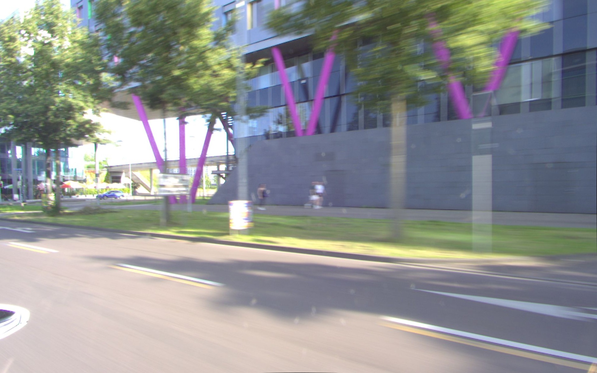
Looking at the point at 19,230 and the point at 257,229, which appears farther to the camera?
the point at 19,230

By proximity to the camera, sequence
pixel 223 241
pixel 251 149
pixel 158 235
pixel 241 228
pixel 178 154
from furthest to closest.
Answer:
pixel 178 154 > pixel 251 149 > pixel 158 235 > pixel 241 228 > pixel 223 241

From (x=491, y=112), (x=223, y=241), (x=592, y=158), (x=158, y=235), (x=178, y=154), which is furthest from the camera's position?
(x=178, y=154)

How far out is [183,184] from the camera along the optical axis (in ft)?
41.8

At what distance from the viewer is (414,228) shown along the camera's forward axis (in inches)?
438

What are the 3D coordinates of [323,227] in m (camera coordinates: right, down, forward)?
(0.95, 1.32, 11.91)

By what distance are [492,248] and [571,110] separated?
39.3ft

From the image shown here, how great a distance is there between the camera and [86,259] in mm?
7075

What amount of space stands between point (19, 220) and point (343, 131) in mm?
20535

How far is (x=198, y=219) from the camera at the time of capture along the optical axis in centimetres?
1564

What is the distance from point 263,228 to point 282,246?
12.5 feet

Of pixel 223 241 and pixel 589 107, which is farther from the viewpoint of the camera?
pixel 589 107

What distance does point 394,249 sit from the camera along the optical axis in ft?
25.2

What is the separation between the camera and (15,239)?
10246 mm

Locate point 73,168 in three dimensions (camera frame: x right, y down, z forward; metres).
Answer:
(-46.53, -4.65, 63.04)

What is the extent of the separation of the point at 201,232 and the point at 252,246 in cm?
317

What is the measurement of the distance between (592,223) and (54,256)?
17762 millimetres

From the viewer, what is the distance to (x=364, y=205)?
780 inches

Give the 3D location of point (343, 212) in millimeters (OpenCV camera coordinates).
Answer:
(2554, 1131, 17491)

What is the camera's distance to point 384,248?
7.64m

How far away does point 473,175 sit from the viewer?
54.8 feet

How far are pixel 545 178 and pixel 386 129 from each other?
8424mm

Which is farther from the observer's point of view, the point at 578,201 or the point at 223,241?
the point at 578,201
